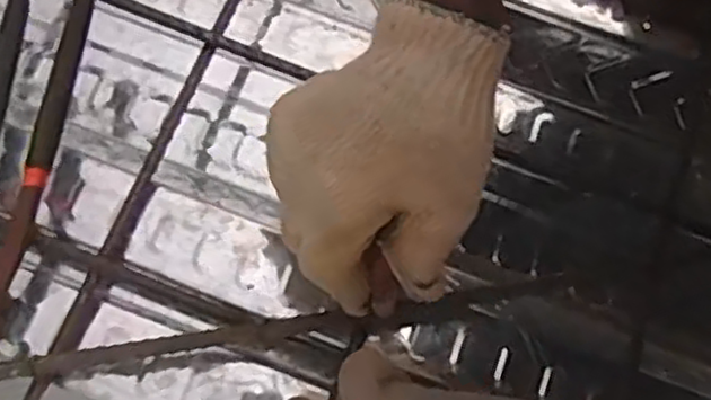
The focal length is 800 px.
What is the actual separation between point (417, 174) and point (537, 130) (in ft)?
0.720

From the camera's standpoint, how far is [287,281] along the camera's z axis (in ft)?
1.498

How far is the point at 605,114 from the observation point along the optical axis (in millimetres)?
560

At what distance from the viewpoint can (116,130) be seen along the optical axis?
533 mm

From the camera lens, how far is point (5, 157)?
0.462 metres

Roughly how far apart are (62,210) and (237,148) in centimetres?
12.6

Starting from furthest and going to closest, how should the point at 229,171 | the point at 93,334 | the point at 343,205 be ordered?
the point at 229,171
the point at 93,334
the point at 343,205

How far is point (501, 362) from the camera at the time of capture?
0.455 meters

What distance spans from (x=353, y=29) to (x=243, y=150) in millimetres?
120

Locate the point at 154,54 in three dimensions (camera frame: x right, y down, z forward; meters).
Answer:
(-0.137, -0.099, 0.543)

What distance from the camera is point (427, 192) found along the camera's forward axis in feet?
1.234

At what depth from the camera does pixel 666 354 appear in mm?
520

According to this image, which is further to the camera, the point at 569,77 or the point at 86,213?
the point at 569,77

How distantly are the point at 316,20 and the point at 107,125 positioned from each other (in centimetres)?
16.3

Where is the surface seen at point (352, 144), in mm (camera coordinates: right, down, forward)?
(-1, -25, 360)

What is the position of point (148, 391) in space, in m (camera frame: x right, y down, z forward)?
(-0.113, 0.104, 0.432)

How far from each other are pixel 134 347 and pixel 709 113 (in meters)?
0.403

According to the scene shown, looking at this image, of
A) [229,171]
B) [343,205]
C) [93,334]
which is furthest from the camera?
[229,171]

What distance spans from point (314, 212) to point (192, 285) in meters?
0.122

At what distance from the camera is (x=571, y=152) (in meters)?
0.558

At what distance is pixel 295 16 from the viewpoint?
22.48 inches

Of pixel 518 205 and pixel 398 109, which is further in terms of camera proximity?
pixel 518 205

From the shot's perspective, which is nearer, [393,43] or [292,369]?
[393,43]
